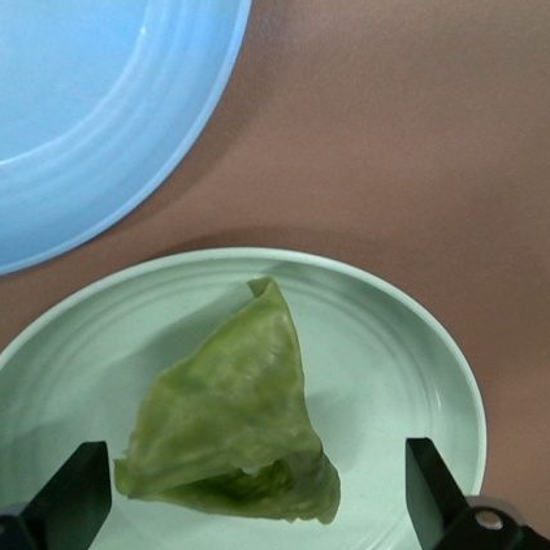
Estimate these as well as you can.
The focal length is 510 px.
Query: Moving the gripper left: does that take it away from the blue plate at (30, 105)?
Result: no
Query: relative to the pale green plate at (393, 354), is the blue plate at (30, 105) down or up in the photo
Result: up
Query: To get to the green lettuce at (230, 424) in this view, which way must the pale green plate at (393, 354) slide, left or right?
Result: left
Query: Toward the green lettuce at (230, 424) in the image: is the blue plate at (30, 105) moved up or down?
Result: down
